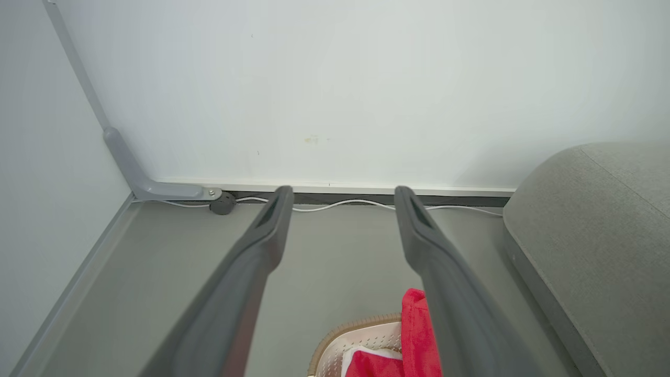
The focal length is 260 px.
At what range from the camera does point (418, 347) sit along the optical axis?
1.083ft

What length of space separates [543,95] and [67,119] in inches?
34.48

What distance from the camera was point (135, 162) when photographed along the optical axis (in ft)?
1.726

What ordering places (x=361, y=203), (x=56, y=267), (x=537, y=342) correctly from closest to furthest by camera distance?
(x=56, y=267), (x=537, y=342), (x=361, y=203)

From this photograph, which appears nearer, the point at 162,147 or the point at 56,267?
the point at 56,267

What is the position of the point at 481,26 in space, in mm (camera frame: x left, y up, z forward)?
(-254, 267, 427)

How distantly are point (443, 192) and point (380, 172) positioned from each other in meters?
0.183

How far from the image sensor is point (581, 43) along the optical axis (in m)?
0.451

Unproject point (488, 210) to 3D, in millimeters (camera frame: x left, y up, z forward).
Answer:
(-429, -80, 701)

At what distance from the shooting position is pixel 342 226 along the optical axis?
614mm

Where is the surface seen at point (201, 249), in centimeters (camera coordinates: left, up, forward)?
(28.0, -14.4, 53.2)

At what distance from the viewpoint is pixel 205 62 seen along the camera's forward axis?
43.1 cm

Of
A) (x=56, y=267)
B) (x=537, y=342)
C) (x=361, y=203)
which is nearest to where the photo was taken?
(x=56, y=267)

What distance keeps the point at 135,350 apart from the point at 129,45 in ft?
1.611

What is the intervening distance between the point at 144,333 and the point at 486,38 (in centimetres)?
77.2

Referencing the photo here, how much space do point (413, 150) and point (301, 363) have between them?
1.549 ft

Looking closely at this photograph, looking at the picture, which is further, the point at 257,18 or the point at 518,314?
the point at 518,314

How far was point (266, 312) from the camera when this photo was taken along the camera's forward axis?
1.484 feet

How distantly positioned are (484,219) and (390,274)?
33.3 centimetres

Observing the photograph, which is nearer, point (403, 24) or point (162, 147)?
point (403, 24)

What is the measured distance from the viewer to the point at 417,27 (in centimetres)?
42.3

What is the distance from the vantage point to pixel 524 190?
1.656 feet

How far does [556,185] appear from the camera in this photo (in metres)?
0.439
